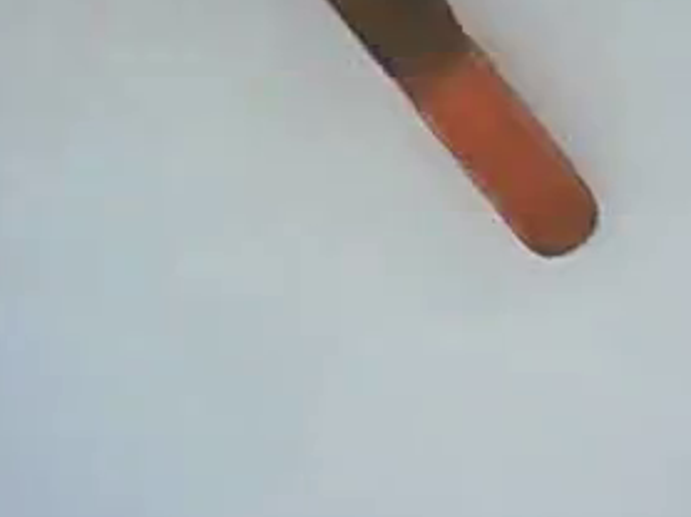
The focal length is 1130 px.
Estimate the real-world distance between the surface at 282,341 and the surface at 242,351.
Answer: Roughly 0.009 meters
How far away from the viewer does the surface at 282,341 sit?
Answer: Roughly 0.242 meters
In this picture, how far from the camera is the surface at 354,431?
Answer: Roughly 0.243 meters
The surface at 428,311 closer than 0.1 meters to the lens?
Answer: No
Can you estimate how far the surface at 416,341 is from the surface at 446,301?
Answer: Roughly 0.011 meters
Guess how far the surface at 446,301 is from the lens.
Answer: Roughly 0.245 meters
From this vantage point, how far off is the surface at 416,341?
Answer: Roughly 0.245 meters
